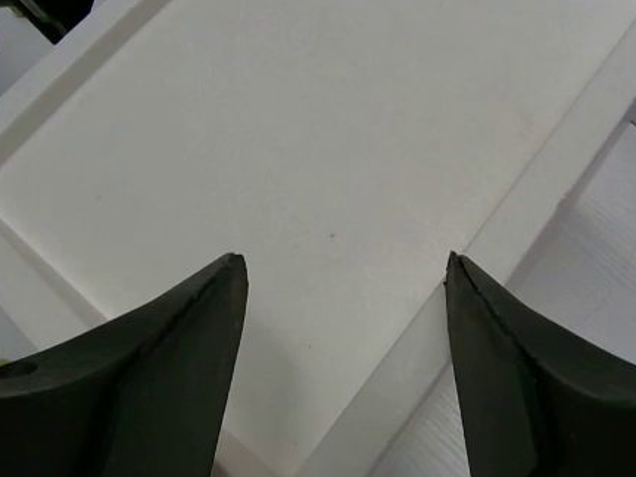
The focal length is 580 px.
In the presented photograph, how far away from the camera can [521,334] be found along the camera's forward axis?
92 mm

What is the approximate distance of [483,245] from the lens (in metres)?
0.159

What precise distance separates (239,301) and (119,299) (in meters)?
0.074

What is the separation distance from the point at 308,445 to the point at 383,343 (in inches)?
1.48

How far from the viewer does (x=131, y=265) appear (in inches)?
8.19

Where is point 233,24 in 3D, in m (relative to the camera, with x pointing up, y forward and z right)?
(0.088, 0.237, -0.035)

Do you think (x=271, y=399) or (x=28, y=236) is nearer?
(x=271, y=399)

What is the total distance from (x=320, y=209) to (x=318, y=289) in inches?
1.12

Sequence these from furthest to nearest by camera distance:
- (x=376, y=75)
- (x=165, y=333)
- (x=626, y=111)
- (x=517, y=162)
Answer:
(x=376, y=75)
(x=517, y=162)
(x=626, y=111)
(x=165, y=333)

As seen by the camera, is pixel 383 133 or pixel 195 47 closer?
pixel 383 133

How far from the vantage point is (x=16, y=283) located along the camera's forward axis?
0.192 m

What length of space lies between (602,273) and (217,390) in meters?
0.368

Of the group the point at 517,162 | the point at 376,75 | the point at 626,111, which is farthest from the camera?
the point at 376,75

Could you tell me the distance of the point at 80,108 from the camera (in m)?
0.234

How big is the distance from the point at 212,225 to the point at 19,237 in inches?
2.78

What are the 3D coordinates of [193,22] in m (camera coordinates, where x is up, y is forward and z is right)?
(0.090, 0.240, -0.052)

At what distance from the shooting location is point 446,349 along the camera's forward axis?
0.150 metres

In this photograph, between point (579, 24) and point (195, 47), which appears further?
point (195, 47)

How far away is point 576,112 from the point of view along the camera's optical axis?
0.167 meters

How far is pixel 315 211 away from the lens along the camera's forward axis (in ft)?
0.667

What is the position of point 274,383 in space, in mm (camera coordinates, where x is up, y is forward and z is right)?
(-45, 186, -13)

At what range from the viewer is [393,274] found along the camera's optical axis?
0.191 metres

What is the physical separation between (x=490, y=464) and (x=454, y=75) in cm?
15.3
